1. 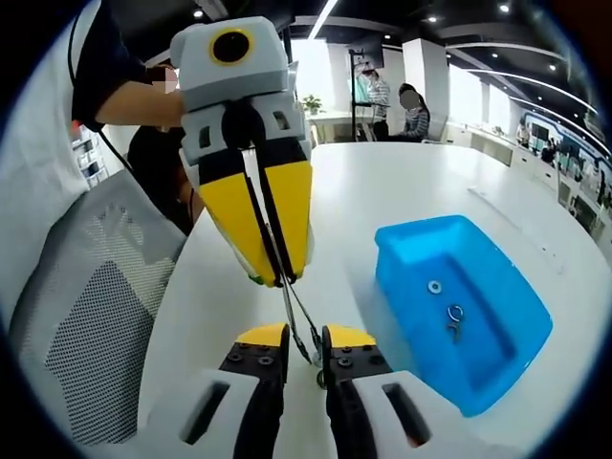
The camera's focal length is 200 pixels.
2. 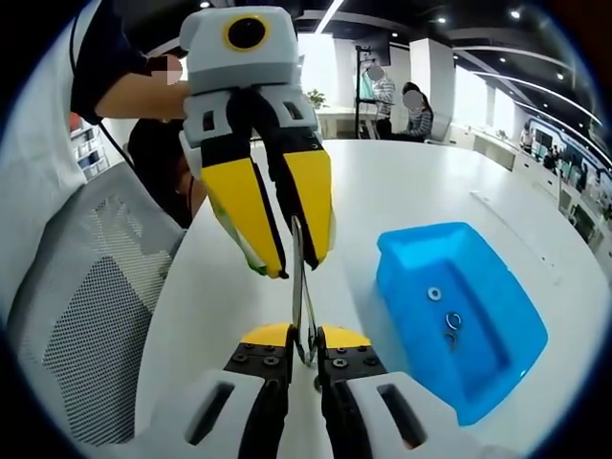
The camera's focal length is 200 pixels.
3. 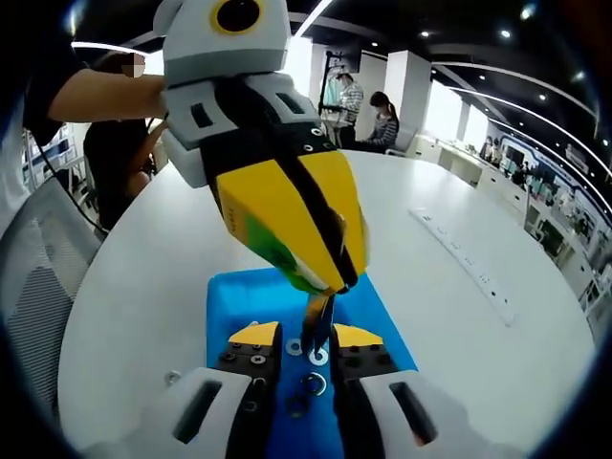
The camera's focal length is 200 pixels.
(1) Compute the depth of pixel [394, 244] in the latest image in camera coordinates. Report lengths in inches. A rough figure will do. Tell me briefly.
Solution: Maybe 11 in.
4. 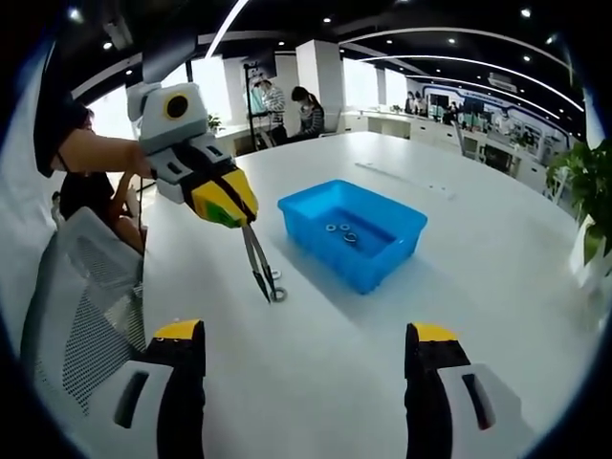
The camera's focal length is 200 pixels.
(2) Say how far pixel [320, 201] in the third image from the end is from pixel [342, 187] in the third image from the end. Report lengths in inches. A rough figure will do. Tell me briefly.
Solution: They're about 12 in apart.
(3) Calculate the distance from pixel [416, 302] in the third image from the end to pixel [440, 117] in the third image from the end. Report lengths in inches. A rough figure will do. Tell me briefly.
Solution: Close to 95 in.
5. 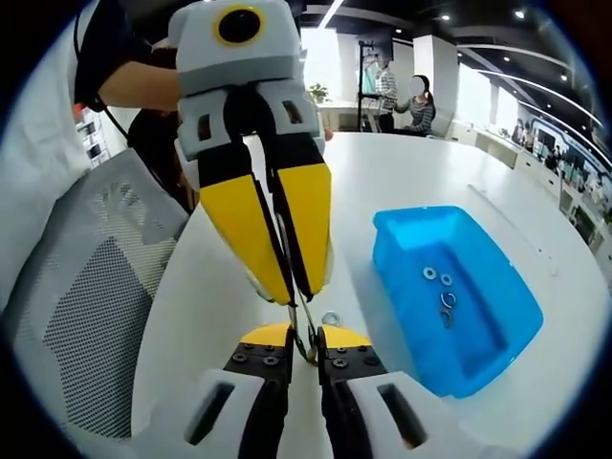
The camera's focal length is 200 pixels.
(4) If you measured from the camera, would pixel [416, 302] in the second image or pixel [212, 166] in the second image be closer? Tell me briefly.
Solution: Pixel [212, 166] in the second image is closest.
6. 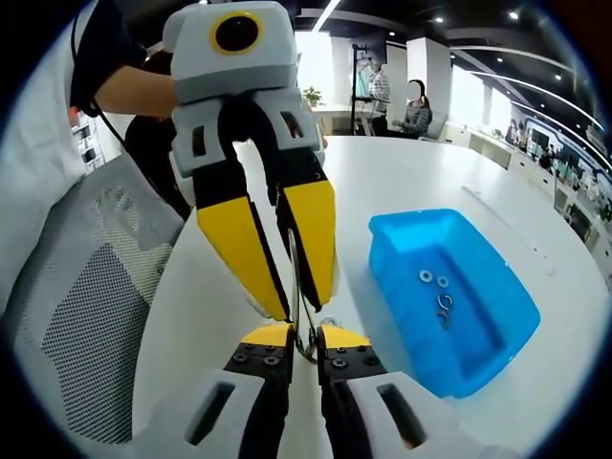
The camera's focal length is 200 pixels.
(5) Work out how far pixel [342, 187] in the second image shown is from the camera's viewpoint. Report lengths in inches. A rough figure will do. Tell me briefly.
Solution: Depth: 14 in.
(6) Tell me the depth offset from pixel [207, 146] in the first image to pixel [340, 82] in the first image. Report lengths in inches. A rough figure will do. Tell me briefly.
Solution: 118 in farther.
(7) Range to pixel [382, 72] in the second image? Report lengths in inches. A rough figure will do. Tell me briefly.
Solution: Roughly 60 in from the viewpoint.
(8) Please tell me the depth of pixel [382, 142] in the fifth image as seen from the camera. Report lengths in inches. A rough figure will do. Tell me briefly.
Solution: I'd estimate 23 in.
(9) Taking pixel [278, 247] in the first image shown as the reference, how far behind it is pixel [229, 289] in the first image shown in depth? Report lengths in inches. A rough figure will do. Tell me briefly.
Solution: Estimated 5 in.
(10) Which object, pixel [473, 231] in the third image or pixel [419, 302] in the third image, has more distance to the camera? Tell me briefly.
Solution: I think pixel [473, 231] in the third image.
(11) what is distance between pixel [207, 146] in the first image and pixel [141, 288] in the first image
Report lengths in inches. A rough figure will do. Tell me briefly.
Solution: I'd say 9 in.
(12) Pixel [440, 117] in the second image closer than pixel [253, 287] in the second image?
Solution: no
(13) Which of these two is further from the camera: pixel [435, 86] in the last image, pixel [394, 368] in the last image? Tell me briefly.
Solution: That's pixel [435, 86] in the last image.
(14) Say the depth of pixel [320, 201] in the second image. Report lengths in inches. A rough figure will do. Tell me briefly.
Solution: It's 3 in away.
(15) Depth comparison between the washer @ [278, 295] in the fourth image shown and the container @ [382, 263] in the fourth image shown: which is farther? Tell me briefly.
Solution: The washer is deeper.
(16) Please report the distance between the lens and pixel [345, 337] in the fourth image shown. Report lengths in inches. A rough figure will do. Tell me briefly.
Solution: Pixel [345, 337] in the fourth image shown sits about 7 in away.
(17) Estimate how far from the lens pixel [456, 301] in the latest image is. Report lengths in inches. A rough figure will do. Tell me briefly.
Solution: Roughly 6 in.
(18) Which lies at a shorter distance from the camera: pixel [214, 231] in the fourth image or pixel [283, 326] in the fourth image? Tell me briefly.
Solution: Pixel [283, 326] in the fourth image, by the look of it.
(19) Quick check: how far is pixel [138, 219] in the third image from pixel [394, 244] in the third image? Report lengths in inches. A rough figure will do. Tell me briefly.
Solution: 17 in or so.
